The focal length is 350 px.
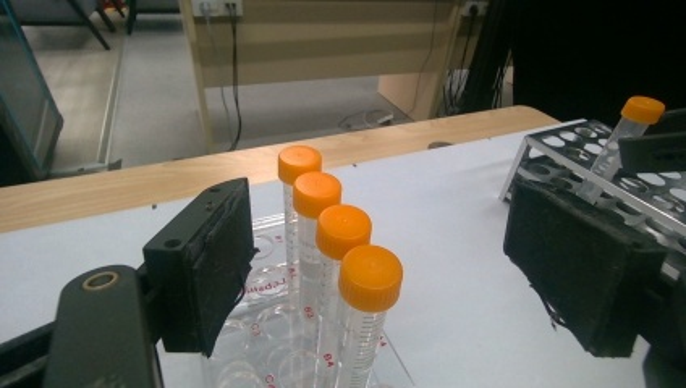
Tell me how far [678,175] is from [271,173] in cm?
36.8

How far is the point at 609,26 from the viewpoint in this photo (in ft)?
3.270

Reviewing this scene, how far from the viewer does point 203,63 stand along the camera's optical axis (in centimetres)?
135.0

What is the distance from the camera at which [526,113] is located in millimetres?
588

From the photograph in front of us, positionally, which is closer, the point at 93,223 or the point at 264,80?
the point at 93,223

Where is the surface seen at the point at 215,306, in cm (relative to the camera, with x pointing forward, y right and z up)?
(7.3, -2.6, -2.4)

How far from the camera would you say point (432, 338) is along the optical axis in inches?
9.04

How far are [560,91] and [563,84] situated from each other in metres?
0.025

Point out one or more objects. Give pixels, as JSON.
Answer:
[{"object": "clear plastic rack", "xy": [267, 322]}]

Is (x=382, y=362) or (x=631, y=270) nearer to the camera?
(x=631, y=270)

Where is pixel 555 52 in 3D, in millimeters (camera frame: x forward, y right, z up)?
(1183, 724, 481)

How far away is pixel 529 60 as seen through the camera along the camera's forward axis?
4.254ft

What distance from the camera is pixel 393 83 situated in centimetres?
214.8

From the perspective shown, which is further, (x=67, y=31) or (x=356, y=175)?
(x=67, y=31)

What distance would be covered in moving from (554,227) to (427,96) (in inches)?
72.63

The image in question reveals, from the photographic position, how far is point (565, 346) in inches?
9.10

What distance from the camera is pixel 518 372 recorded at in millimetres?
215

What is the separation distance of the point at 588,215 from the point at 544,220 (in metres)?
0.012
